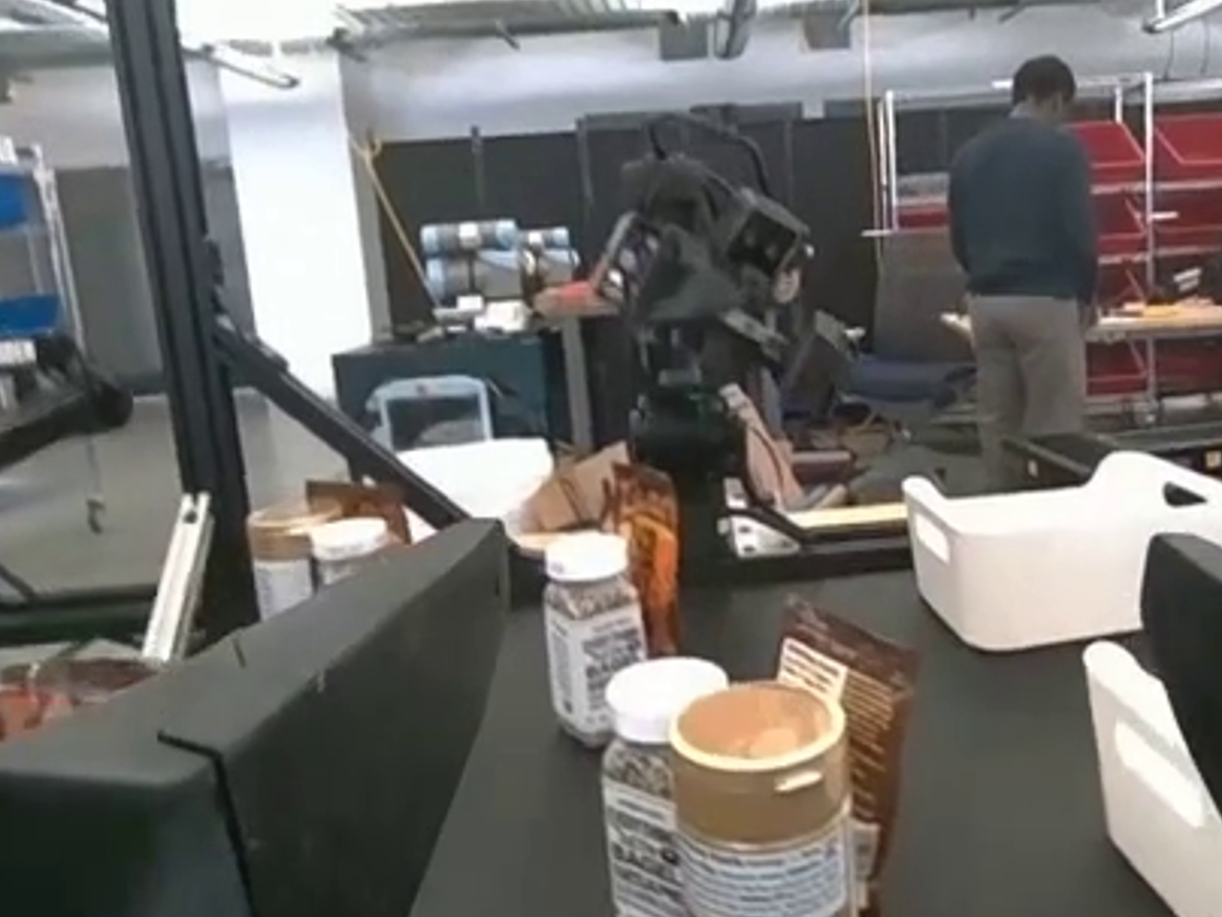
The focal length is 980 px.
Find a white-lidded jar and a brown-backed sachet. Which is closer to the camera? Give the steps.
White-lidded jar: pixel (594, 615), depth: about 52.0 cm
Brown-backed sachet: pixel (848, 664), depth: about 36.9 cm
Depths: 36.9 < 52.0
Answer: brown-backed sachet
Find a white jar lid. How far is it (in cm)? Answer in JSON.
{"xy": [346, 540], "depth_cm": 59.3}
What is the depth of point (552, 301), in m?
2.924
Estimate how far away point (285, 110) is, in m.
4.729
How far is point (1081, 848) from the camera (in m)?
0.420
